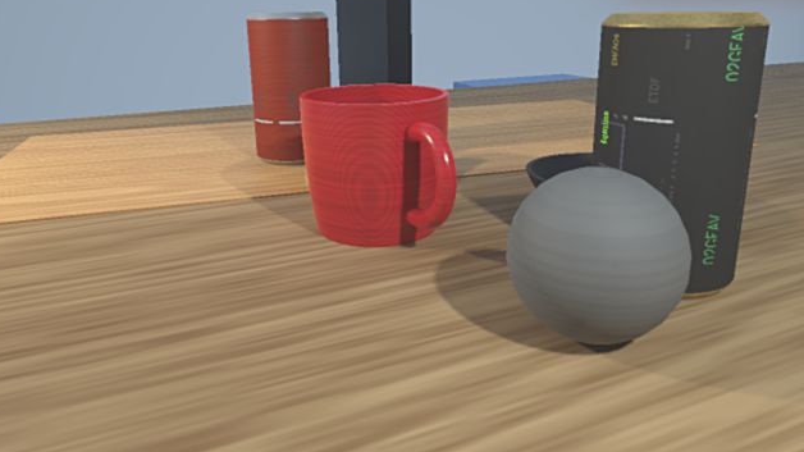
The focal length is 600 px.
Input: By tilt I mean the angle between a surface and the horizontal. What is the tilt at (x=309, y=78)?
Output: 90 deg
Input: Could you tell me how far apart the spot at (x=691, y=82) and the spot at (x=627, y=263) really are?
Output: 9 cm
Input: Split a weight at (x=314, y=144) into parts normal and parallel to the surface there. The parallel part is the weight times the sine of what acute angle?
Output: 88 deg
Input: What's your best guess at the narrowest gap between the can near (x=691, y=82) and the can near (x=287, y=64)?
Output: 25 cm
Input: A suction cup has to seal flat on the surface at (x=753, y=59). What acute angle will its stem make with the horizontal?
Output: 0 deg
